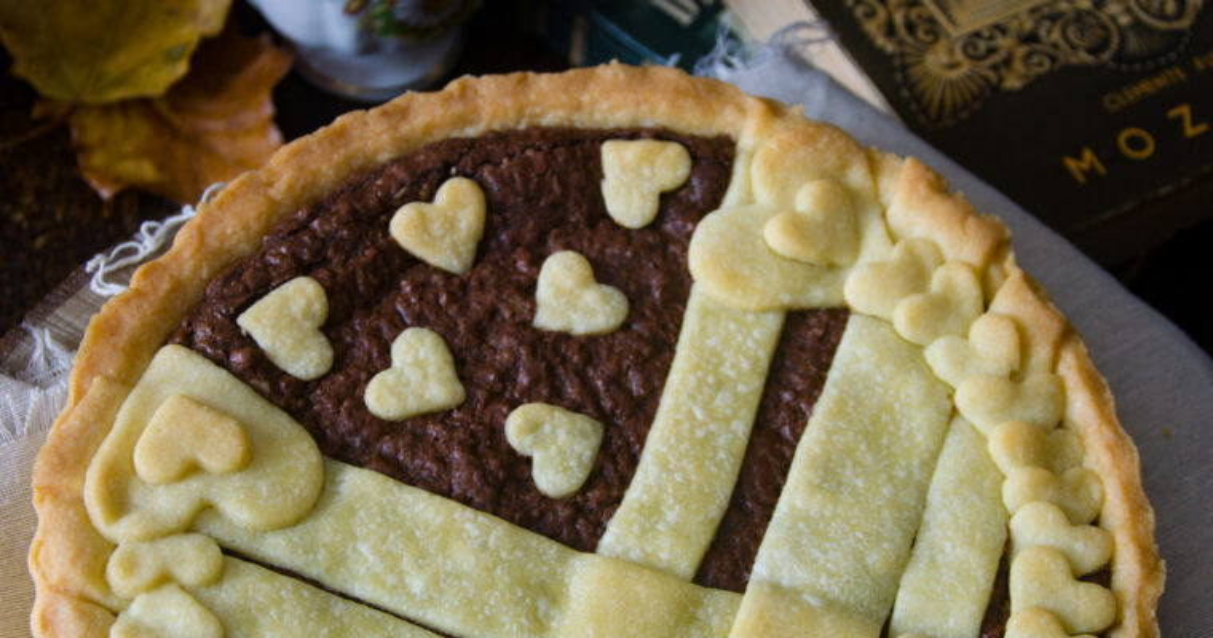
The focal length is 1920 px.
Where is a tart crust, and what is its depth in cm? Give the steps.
Position in the image: (501, 112)
Opposite edges: (94, 319), (1036, 287)
Span in pixels = √((1036 - 94)² + (319 - 287)²) = 943 px
Physical span ≈ 22.4 cm
Distance from the camera = focal length · physical span / span in pixels = 1920 · 22.4 / 943 = 45.6 cm
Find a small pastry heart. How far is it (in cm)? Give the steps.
Position in the image: (163, 563)
Opposite edges: (106, 571), (222, 555)
Span in pixels = √((222 - 106)² + (571 - 555)²) = 117 px
Physical span ≈ 2.6 cm
Distance from the camera = focal length · physical span / span in pixels = 1920 · 2.6 / 117 = 42.7 cm
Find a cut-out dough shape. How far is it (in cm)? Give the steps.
Position in the image: (229, 495)
Opposite edges: (88, 469), (318, 453)
Span in pixels = √((318 - 88)² + (469 - 453)²) = 231 px
Physical span ≈ 5.1 cm
Distance from the camera = focal length · physical span / span in pixels = 1920 · 5.1 / 231 = 42.4 cm
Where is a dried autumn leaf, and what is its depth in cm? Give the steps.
Position in the image: (187, 125)
Opposite edges: (83, 174), (289, 67)
Span in pixels = √((289 - 83)² + (174 - 67)²) = 232 px
Physical span ≈ 6.9 cm
Distance from the camera = focal length · physical span / span in pixels = 1920 · 6.9 / 232 = 57.1 cm
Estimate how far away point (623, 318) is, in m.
0.457
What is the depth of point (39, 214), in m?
0.568
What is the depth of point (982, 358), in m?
0.458
